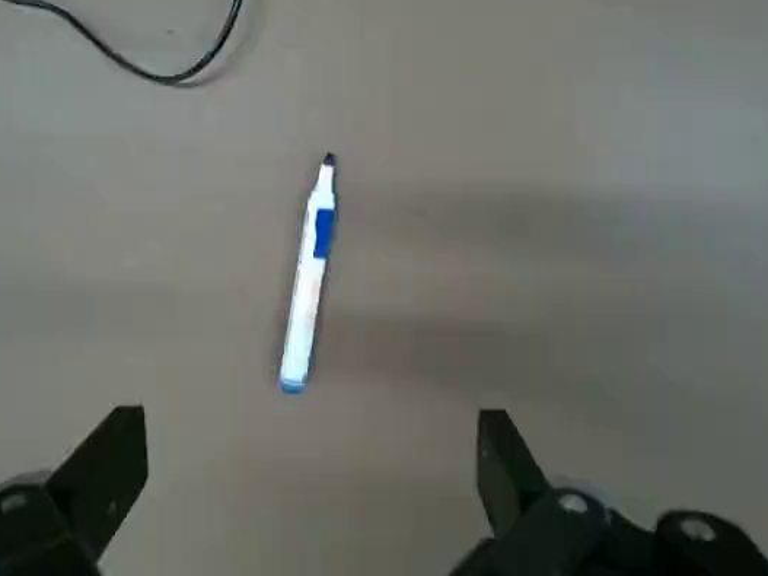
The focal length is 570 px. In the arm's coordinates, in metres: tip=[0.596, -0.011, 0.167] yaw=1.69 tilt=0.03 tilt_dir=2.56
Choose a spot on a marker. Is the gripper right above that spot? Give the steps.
Marker: at (321, 204)
Going straight down, the gripper lands at: (330, 290)
Gap right in the picture ≈ -0.004 m
Gap up in the picture ≈ 0.050 m
Picture right, in the arm's axes = (cos(yaw), sin(yaw)) = (cos(1.69), sin(1.69)) = (-0.119, 0.993)
Picture up, in the arm's axes = (-sin(yaw), cos(yaw)) = (-0.993, -0.119)
Move = gap right · picture right + gap up · picture up = -0.004 · (-0.119, 0.993) + 0.050 · (-0.993, -0.119) = (-0.049, -0.010) m
Target = tip + move = (0.596, -0.011) + (-0.049, -0.010) = (0.547, -0.021) m
Length of the move = √((-0.049)² + (-0.010)²) = 0.050 m
Lined up (within 0.02 m)? 0.050 ≥ 0.02, so no
